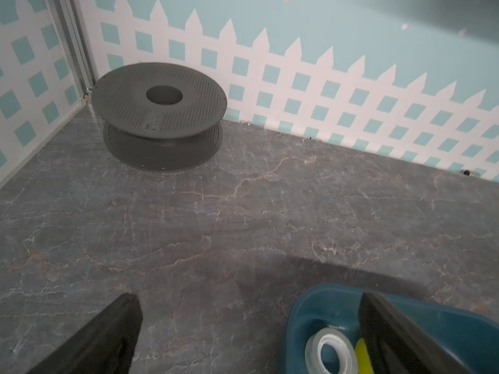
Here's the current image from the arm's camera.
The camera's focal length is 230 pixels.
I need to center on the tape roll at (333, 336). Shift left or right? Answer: right
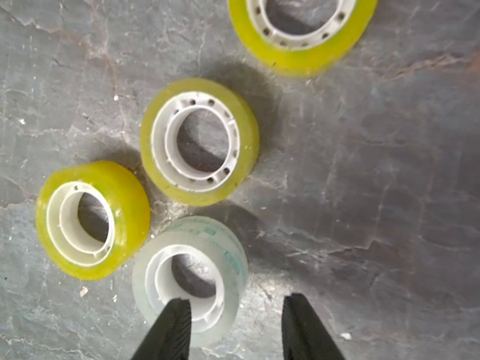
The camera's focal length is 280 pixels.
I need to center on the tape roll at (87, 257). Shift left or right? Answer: left
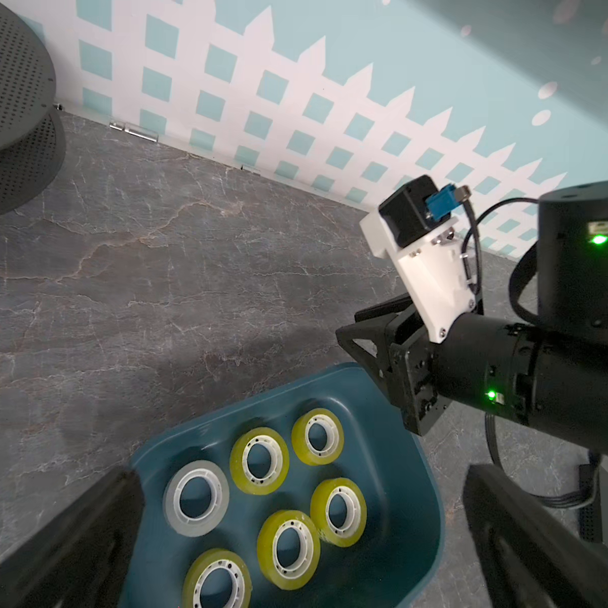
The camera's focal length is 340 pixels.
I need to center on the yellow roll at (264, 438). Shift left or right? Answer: left
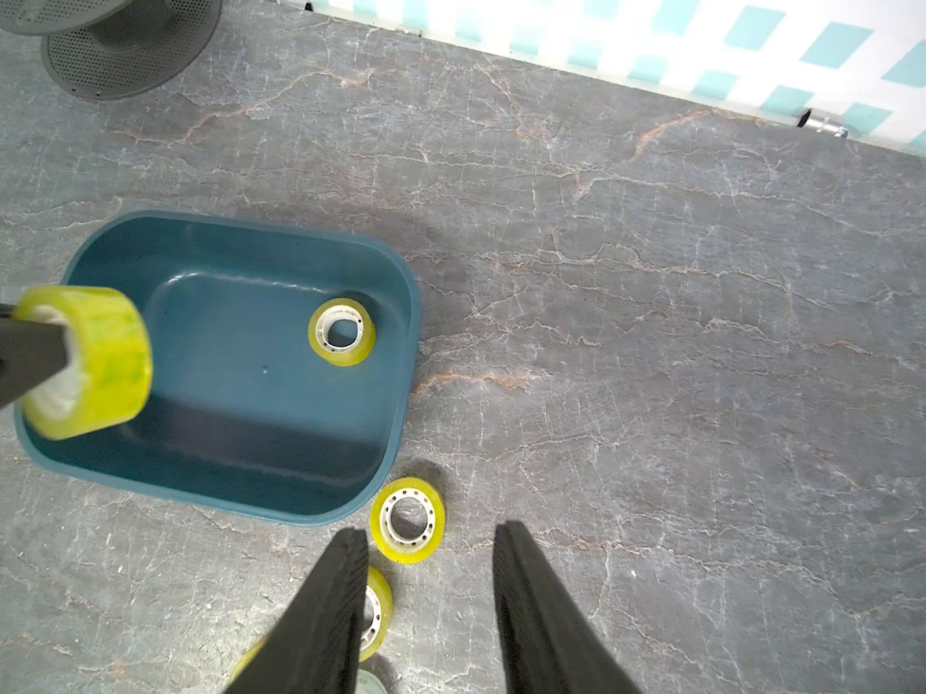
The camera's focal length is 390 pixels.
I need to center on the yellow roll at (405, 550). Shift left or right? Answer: left
